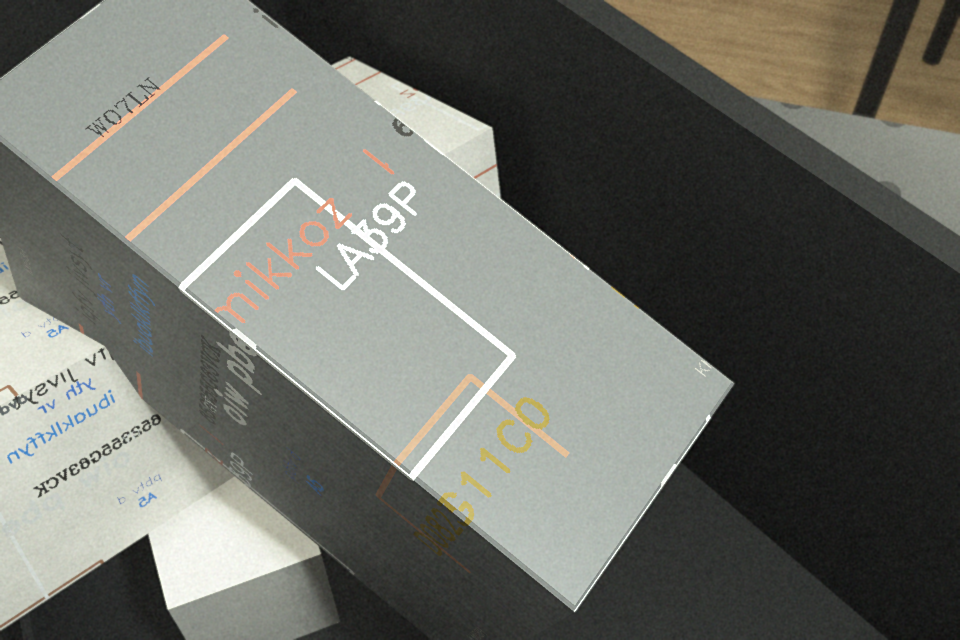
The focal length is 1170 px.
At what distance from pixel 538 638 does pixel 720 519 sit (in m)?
0.079

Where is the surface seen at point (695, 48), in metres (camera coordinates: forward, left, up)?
(1.813, -0.335, 0.421)

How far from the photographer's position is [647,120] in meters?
0.323

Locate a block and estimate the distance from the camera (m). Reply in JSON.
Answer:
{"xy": [241, 570], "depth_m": 0.341}

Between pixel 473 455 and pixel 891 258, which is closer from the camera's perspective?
pixel 473 455

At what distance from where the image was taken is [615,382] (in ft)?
0.813

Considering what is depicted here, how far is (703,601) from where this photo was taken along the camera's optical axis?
0.398 m

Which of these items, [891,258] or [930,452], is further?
[930,452]

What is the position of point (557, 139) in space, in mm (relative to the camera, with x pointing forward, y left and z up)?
(364, -24, 56)

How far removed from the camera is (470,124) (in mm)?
368

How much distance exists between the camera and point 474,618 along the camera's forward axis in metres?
0.272

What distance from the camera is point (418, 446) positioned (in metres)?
0.232

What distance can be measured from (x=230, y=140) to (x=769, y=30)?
5.633 ft

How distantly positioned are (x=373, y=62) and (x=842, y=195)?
20.2 cm

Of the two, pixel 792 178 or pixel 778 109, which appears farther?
pixel 778 109

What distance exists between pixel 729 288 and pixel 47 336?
0.190m

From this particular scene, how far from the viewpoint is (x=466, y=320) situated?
9.67 inches

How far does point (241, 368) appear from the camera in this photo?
247 millimetres
